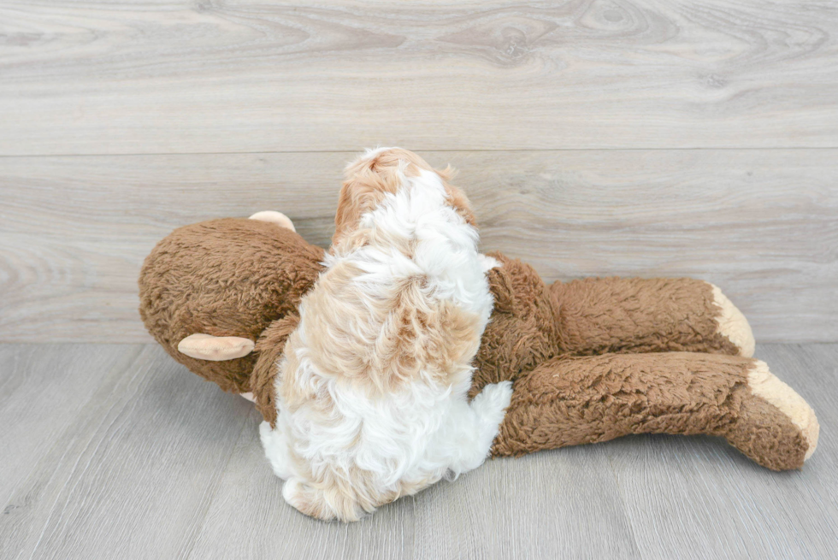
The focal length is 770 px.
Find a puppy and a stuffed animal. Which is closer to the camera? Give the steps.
Puppy: at (386, 348), depth ≈ 56.3 cm
Stuffed animal: at (524, 345), depth ≈ 65.4 cm
Depths: 56.3 < 65.4
Closer: puppy
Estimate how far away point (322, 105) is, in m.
0.72
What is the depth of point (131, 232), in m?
0.79
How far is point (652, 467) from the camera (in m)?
0.65
